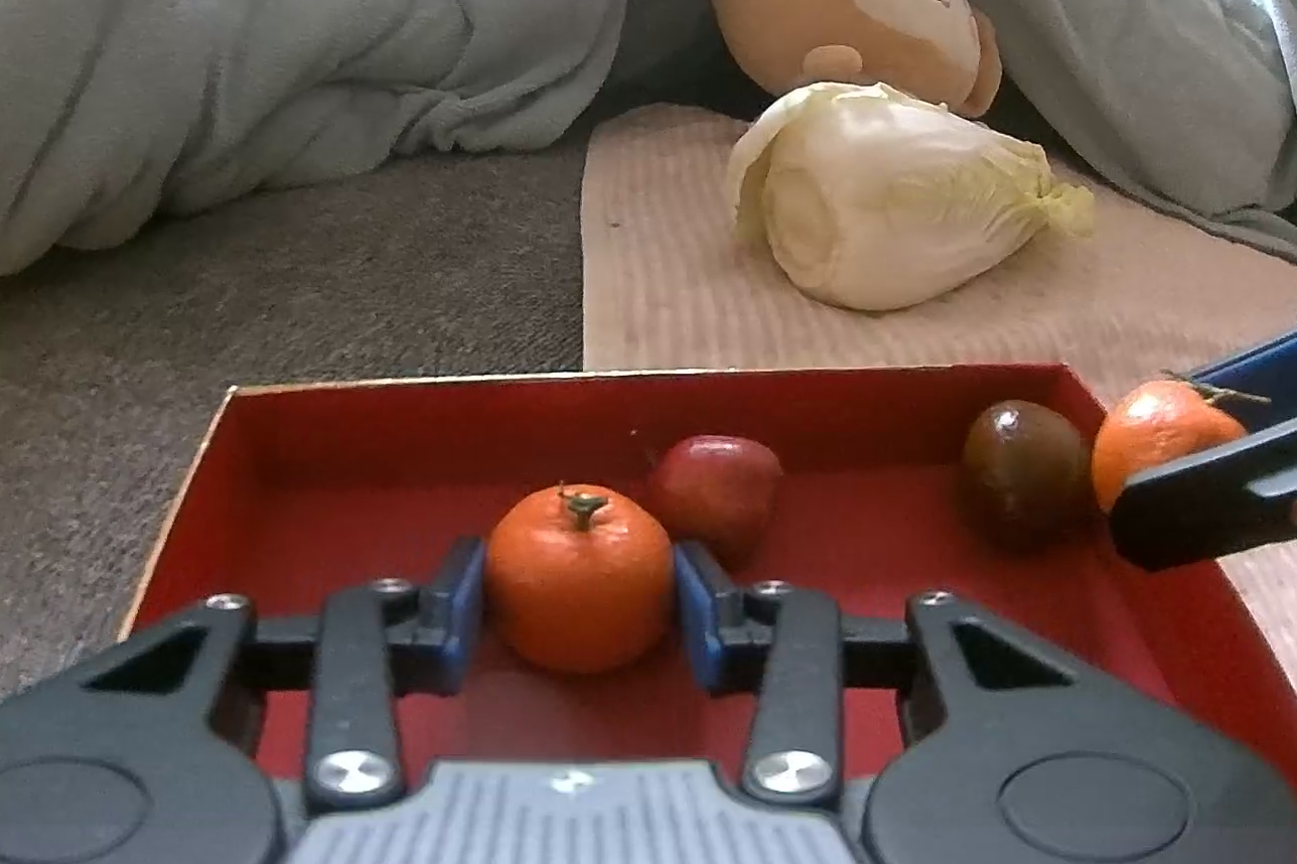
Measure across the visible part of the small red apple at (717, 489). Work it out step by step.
Actual span ≈ 2.8 cm
Endpoints: (663, 457), (768, 520)
Span in the image = √((768 − 663)² + (520 − 457)²) = 122 px
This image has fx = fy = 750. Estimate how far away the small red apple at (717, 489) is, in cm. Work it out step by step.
Distance = focal length × actual span ÷ span in the image = 750 × 2.8 ÷ 122 = 17.2 cm
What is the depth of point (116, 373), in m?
0.241
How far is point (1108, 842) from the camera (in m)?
0.040
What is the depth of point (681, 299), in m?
0.256
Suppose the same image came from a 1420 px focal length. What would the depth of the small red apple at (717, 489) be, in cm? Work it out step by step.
Distance = focal length × actual span ÷ span in the image = 1420 × 2.8 ÷ 122 = 32.6 cm
